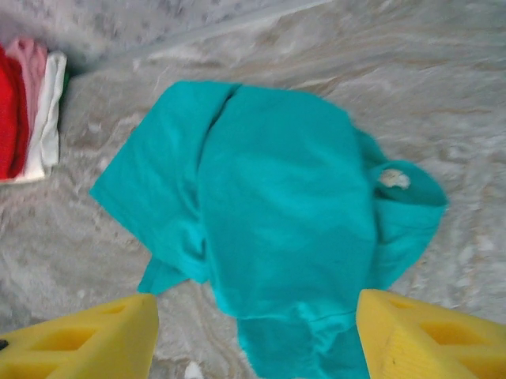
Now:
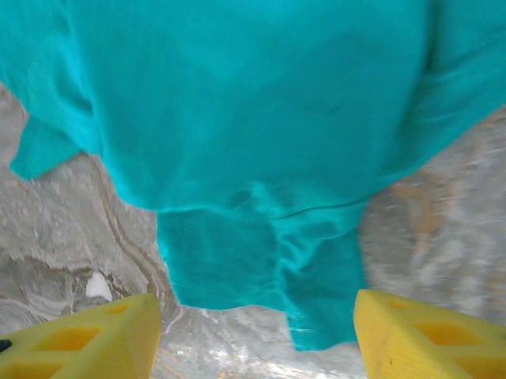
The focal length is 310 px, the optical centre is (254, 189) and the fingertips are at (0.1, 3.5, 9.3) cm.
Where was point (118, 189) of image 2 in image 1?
[222, 306]
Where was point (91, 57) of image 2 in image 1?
[211, 237]
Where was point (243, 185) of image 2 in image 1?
[291, 302]
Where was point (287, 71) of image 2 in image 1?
[311, 241]
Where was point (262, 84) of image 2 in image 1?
[298, 247]
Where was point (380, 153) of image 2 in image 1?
[361, 285]
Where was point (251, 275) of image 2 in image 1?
[297, 357]
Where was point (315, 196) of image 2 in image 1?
[331, 308]
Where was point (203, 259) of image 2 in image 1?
[268, 347]
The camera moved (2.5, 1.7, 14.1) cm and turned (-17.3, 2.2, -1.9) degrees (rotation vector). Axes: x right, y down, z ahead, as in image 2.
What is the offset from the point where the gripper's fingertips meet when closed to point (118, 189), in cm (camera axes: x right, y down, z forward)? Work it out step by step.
In image 1: (222, 306)
Lens distortion: small
Without the rotation = (222, 306) rotated by (17.3, -2.2, 1.9) degrees = (210, 206)
Parallax in x = 210 − 118 = 92 px
Pixels from centre = 210 − 254 = -44 px
Depth = (focal length × move right − pixels from centre × move ahead) / parallax = (310 × 2.5 − (-44) × 14.1) / 92 = (775 − (-620.4)) / 92 = 1395.4 / 92 = 15.2 cm
Right of the camera = (x − centre x) × depth / focal length = (118 − 254) × 15.2 / 310 = -6.7 cm
Down from the camera = (y − centre y) × depth / focal length = (189 − 189) × 15.2 / 310 = 0.0 cm
Offset = (right, down, depth) − fingertips = (-6.7, 0.0, 15.2) − (0.1, 3.5, 9.3) = (-6.8, -3.5, 5.9) cm
Would closing now pinch that exact spot? no
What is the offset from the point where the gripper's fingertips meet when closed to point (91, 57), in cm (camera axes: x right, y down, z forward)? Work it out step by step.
In image 1: (211, 237)
Lens distortion: small
Without the rotation = (211, 237) rotated by (17.3, -2.2, 1.9) degrees = (199, 141)
Parallax in x = 199 − 91 = 108 px
Pixels from centre = 199 − 254 = -55 px
Depth = (focal length × move right − pixels from centre × move ahead) / parallax = (310 × 2.5 − (-55) × 14.1) / 108 = (775 − (-775.5)) / 108 = 1550.5 / 108 = 14.4 cm
Right of the camera ≈ -7.7 cm
Down from the camera ≈ -6.3 cm
Offset = (right, down, depth) − fingertips = (-7.7, -6.3, 14.4) − (0.1, 3.5, 9.3) = (-7.8, -9.8, 5.1) cm
Would closing now pinch that exact spot? no
